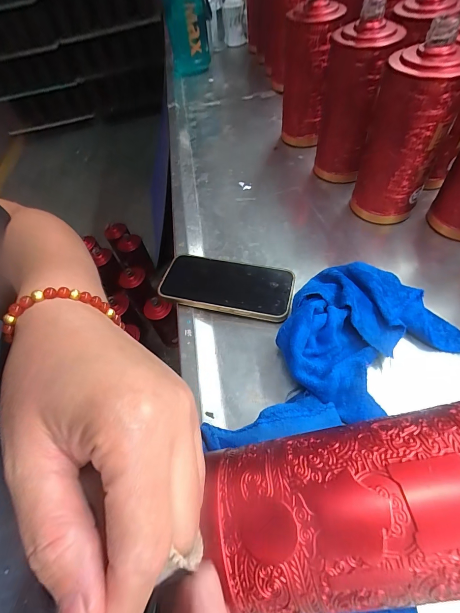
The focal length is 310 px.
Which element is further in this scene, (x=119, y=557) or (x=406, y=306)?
(x=406, y=306)

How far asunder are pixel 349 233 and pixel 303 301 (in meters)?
0.175

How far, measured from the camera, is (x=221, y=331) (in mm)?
358

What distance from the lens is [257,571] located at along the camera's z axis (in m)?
0.137

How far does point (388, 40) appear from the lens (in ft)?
1.324

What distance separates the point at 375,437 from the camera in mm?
158

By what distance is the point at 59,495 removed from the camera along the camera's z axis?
105mm

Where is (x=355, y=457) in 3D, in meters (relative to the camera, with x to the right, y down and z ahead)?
(0.062, 0.075, 0.151)

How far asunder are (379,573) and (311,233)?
390 millimetres

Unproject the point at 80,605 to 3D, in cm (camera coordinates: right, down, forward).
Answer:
(-4.5, 9.0, 8.9)

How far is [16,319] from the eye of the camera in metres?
0.153

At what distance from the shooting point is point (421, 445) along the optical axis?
0.146 m

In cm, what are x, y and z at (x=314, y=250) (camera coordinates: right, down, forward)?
(11.5, -7.5, 42.4)

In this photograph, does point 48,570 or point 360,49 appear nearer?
point 48,570

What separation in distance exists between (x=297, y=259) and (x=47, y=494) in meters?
0.369

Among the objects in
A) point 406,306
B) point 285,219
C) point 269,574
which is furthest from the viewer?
point 285,219

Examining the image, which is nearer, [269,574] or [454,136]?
[269,574]

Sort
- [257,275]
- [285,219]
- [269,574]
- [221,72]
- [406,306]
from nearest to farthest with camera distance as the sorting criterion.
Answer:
[269,574] < [406,306] < [257,275] < [285,219] < [221,72]

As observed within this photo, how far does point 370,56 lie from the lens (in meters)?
0.399

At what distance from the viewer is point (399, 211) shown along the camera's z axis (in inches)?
16.82

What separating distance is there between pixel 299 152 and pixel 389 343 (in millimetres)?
421

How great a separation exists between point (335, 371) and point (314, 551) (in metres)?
0.165

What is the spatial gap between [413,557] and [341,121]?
1.657 ft
